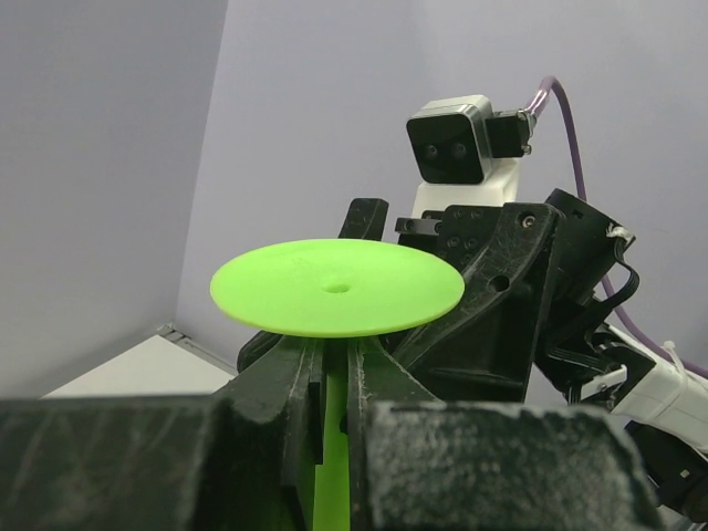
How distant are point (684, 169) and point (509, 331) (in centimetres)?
64.4

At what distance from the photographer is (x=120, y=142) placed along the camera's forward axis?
2.217ft

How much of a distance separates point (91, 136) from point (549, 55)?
2.275 feet

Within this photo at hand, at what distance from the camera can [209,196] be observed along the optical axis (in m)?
0.889

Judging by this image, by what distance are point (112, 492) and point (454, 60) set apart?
0.762 metres

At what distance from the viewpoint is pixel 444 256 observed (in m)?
0.219

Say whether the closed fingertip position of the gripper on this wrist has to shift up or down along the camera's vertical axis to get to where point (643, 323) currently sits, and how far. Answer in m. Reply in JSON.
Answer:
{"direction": "down", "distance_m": 0.074}

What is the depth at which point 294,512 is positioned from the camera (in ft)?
0.225

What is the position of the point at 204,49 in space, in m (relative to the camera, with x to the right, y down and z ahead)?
(-0.271, -0.386, 0.752)

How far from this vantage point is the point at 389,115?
0.731 meters

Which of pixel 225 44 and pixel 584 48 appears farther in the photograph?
pixel 225 44

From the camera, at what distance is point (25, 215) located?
1.932ft

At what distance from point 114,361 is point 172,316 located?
0.643 feet

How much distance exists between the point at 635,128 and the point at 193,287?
88.9cm

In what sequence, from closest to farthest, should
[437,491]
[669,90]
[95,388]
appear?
[437,491]
[669,90]
[95,388]

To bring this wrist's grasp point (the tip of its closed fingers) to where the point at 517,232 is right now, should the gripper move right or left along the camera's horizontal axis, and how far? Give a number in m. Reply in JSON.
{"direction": "right", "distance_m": 0.072}

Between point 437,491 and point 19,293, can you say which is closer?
point 437,491

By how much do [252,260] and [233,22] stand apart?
78.8cm

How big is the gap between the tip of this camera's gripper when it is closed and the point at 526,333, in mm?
80

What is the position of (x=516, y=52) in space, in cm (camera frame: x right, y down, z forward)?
(24.2, -33.4, 66.0)

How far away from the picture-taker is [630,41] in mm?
616

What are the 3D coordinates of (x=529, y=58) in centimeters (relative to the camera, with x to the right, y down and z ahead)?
(26.1, -32.4, 65.7)

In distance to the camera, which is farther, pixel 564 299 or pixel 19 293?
pixel 19 293

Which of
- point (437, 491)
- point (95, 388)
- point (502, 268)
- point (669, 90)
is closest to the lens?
point (437, 491)

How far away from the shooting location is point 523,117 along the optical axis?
215mm

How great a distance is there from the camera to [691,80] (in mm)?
606

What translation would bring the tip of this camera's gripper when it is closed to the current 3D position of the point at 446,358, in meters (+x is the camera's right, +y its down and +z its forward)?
(0.039, 0.019, 0.022)
